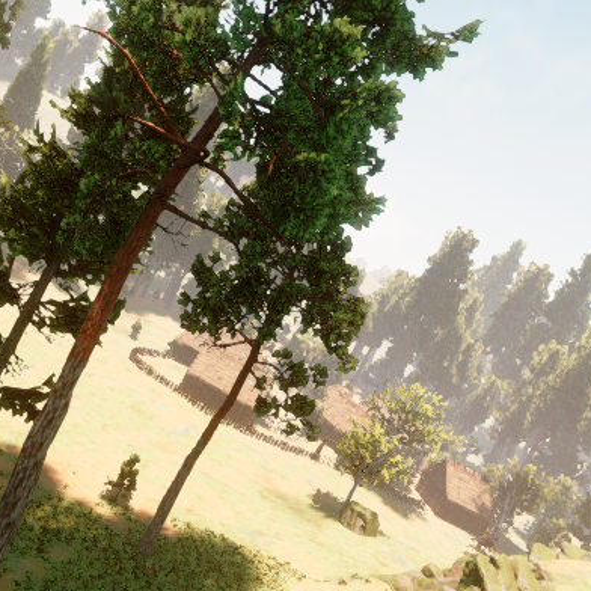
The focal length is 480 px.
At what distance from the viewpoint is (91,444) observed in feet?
134

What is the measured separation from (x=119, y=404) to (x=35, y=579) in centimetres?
3153

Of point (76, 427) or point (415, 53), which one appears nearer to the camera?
point (415, 53)

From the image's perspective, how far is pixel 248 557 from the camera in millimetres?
33657

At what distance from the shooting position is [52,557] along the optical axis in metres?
24.3

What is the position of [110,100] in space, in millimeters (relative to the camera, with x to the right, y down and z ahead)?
(-10468, -11009, 25422)

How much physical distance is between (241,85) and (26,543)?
81.7 ft

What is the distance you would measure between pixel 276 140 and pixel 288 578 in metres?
28.0

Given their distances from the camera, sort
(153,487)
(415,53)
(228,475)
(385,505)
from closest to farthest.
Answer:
(415,53), (153,487), (228,475), (385,505)

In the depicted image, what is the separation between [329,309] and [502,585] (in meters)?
18.4

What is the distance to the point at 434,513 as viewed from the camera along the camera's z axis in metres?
80.2

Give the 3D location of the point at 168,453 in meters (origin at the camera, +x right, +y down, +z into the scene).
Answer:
(-12.98, 15.60, 47.90)

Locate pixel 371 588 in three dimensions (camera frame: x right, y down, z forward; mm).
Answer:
(4572, 18736, 33173)

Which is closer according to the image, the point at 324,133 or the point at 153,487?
the point at 324,133

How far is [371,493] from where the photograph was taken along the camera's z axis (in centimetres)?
7061

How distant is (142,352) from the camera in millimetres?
75918

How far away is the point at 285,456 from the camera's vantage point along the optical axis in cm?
6657

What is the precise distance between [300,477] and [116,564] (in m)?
36.9

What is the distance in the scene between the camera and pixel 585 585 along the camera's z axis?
115 feet

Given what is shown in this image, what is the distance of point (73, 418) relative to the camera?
43.5 m

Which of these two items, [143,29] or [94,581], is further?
[94,581]

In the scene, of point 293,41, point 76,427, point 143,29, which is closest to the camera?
point 293,41

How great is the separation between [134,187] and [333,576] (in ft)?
99.3
